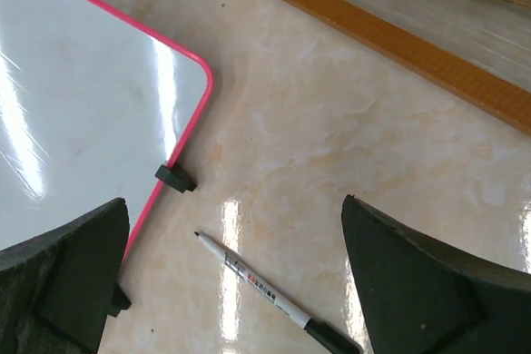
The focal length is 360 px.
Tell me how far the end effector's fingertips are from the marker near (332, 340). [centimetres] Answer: 17.4
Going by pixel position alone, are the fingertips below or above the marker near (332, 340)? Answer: above
